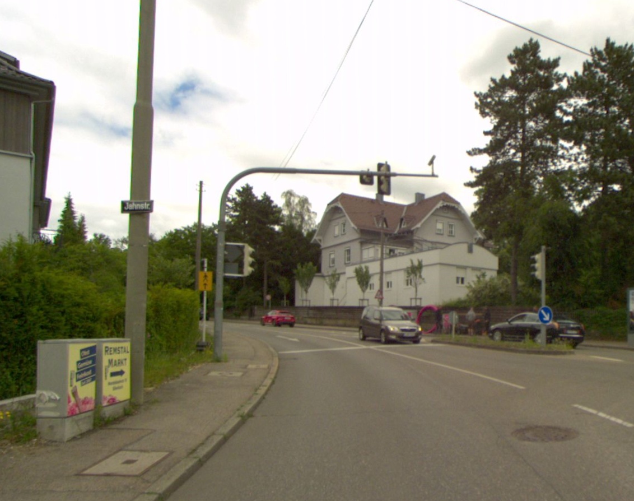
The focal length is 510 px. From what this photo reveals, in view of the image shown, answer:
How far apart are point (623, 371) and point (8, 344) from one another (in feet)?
40.3

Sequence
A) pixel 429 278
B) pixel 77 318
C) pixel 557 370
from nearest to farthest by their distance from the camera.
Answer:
pixel 77 318, pixel 557 370, pixel 429 278

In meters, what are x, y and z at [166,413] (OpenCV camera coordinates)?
(-2.23, 2.54, 8.23)

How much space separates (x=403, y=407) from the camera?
27.4 feet

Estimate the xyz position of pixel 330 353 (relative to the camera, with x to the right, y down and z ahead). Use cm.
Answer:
(64, 369, 1826)

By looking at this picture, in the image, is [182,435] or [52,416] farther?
[182,435]

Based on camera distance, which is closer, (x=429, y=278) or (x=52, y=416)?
(x=52, y=416)

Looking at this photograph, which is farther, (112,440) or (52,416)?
(112,440)

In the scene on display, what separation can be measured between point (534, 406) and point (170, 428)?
550 cm

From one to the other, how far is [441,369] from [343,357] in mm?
4689

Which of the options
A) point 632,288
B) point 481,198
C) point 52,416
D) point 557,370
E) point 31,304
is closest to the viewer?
point 52,416

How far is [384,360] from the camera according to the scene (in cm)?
1535

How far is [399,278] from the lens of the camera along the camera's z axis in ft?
153

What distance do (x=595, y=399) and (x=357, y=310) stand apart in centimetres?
3579

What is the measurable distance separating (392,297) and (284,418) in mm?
39891

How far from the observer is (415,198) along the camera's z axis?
207ft

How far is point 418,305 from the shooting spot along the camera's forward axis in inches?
1719

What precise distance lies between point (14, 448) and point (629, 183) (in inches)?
1034

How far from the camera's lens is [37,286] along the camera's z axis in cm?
833

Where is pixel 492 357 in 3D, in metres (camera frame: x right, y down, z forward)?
(5.56, 3.32, 14.97)

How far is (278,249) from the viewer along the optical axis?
207 feet

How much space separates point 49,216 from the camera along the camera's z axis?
5265 cm

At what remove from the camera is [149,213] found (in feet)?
27.0
